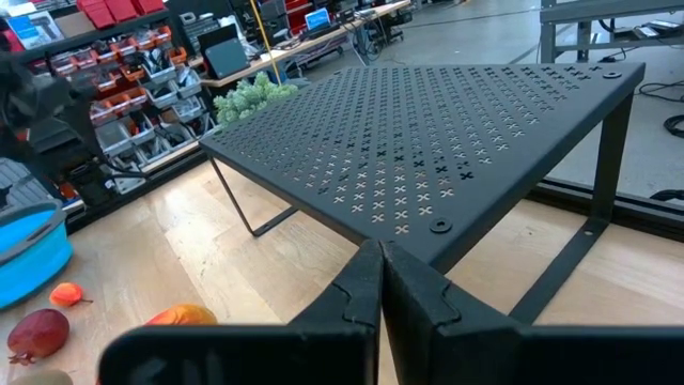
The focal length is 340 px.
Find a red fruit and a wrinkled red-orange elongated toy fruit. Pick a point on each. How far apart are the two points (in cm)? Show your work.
Red fruit: at (39, 335), depth ≈ 34.8 cm
Wrinkled red-orange elongated toy fruit: at (184, 314), depth ≈ 28.7 cm
Difference across the image ≈ 18.4 cm
Depth difference = 34.8 - 28.7 = 6.1 cm
Straight-line distance = √(difference across the image² + depth difference²) = √(18.4² + 6.1²) = 19.4 cm
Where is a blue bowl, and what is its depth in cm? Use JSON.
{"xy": [36, 250], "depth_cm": 46.2}
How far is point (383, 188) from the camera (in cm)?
18.6
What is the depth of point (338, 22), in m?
2.677
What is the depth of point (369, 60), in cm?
297.8
